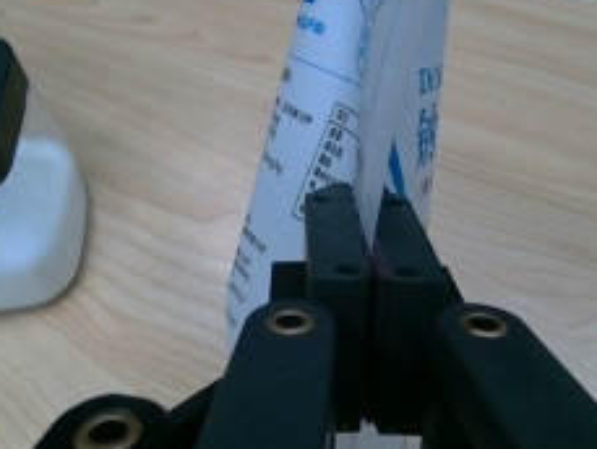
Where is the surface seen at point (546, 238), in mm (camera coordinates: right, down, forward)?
(102, 6, 231)

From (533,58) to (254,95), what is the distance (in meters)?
0.149

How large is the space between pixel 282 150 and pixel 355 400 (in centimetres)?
7.1

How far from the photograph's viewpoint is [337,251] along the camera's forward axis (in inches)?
3.34

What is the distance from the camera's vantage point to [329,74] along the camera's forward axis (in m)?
0.122

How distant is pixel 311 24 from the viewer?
0.125m

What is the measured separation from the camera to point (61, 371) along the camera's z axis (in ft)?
0.707

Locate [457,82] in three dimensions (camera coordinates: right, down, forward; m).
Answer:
(0.082, -0.074, 0.290)

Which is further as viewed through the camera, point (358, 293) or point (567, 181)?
point (567, 181)

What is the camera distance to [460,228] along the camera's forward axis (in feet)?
0.779

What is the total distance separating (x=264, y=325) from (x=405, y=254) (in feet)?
0.083

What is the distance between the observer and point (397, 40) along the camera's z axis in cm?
9.4

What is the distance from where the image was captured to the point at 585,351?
0.662 ft

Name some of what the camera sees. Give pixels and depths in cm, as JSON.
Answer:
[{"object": "upright white-and-blue pouch", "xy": [368, 69], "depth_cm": 9.8}]

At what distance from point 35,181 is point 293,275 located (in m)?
0.172

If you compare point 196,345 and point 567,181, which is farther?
point 567,181

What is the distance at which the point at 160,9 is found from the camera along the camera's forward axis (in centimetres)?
35.4

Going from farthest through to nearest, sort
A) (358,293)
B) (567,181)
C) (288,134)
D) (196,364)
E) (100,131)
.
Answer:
(100,131), (567,181), (196,364), (288,134), (358,293)
